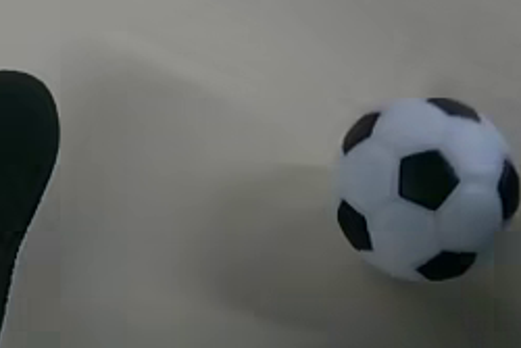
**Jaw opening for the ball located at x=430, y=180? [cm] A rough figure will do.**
2

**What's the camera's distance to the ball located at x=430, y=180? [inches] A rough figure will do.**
4

